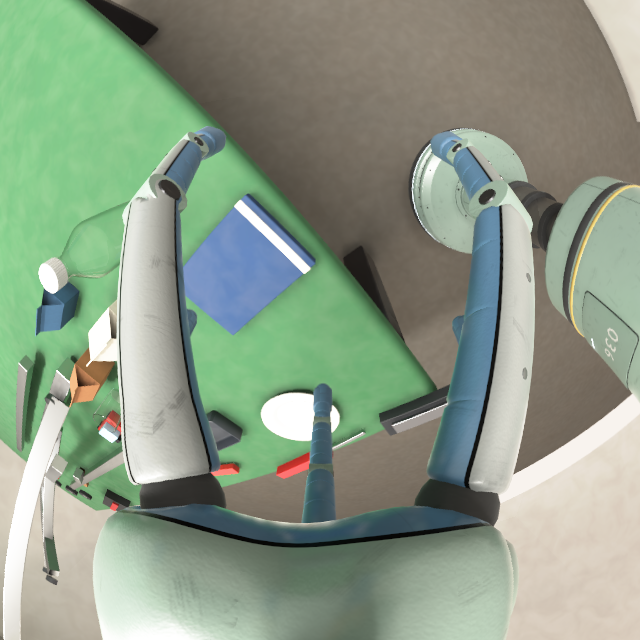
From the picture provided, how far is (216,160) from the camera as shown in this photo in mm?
320

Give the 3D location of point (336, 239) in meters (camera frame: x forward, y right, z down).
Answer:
(1.165, 0.068, -0.332)

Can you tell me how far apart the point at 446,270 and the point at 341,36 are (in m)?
1.090

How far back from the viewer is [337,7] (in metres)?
0.626

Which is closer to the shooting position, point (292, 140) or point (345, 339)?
point (345, 339)

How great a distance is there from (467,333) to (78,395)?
2.208ft

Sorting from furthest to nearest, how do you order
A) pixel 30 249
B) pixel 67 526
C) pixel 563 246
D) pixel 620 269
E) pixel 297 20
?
pixel 67 526 > pixel 297 20 > pixel 30 249 > pixel 563 246 > pixel 620 269

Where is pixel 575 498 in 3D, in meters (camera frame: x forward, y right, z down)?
(2.307, 3.479, 2.430)

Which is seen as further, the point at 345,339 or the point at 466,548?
the point at 345,339

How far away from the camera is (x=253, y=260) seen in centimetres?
37.9

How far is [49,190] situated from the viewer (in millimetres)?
312

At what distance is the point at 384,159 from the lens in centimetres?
97.8

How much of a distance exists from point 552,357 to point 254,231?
2.067 m

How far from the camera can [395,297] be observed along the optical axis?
130.9 centimetres

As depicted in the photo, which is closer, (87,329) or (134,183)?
(134,183)

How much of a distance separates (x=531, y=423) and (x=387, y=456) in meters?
1.316

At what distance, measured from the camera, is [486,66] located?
0.709 meters

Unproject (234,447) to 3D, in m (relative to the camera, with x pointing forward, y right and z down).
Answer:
(0.664, -0.216, 0.322)

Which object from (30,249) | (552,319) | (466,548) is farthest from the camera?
(552,319)

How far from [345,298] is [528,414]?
2.332m

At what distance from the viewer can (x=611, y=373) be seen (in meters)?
1.658

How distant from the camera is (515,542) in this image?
98.48 inches

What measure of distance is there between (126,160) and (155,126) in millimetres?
68
